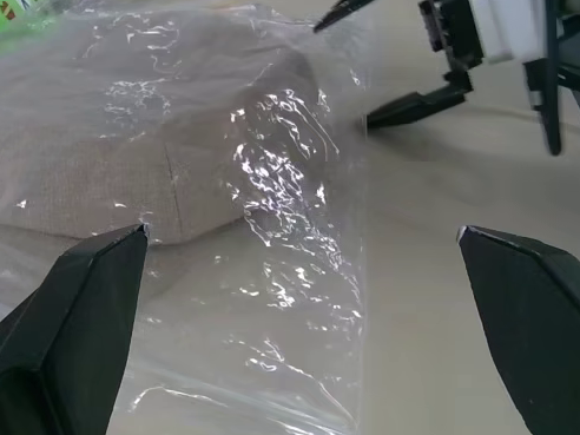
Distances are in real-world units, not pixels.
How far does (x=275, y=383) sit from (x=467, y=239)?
0.335 feet

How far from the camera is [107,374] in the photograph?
0.243ft

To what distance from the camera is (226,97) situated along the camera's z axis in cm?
24.2

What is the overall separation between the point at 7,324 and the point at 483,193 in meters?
0.254

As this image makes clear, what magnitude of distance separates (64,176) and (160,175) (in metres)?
0.041

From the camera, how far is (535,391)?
0.075 m

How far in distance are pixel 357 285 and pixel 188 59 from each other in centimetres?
16.6

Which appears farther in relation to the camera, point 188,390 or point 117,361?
point 188,390

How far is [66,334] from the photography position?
0.061 meters

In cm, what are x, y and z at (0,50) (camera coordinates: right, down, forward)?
(-17.4, -10.1, 26.8)

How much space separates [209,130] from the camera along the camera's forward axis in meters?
0.224

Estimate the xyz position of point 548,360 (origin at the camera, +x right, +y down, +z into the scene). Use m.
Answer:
(0.040, 0.022, 0.072)

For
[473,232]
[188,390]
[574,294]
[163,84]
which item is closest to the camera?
[574,294]

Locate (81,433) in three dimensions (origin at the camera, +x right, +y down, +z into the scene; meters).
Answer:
(-0.030, 0.031, 0.065)

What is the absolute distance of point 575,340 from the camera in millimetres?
67

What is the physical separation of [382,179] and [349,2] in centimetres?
11.1

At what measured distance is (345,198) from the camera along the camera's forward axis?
9.60 inches

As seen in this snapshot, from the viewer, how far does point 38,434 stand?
5.9 centimetres

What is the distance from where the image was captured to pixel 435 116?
0.312 m

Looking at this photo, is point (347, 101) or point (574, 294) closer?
point (574, 294)

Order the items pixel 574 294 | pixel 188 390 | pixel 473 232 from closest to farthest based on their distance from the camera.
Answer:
pixel 574 294, pixel 473 232, pixel 188 390

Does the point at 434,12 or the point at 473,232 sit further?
the point at 434,12

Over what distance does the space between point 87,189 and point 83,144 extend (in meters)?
0.022
